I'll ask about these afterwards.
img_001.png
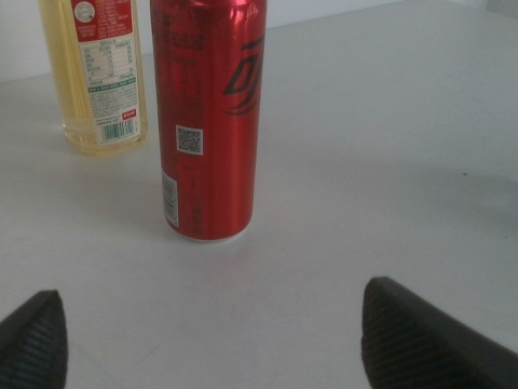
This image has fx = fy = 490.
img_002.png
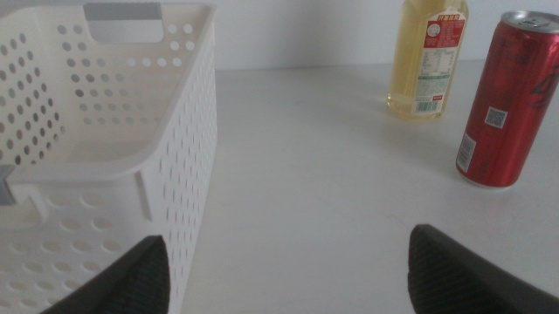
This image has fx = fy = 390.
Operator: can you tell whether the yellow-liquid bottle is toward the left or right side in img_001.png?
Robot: Left
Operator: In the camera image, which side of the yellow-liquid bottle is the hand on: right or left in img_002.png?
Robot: Left
